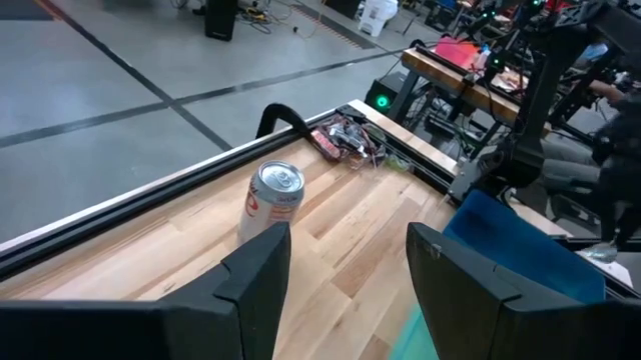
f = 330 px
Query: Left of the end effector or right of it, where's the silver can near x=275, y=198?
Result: left
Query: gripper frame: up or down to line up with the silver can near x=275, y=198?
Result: down
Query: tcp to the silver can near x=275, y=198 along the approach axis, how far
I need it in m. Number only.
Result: 0.240
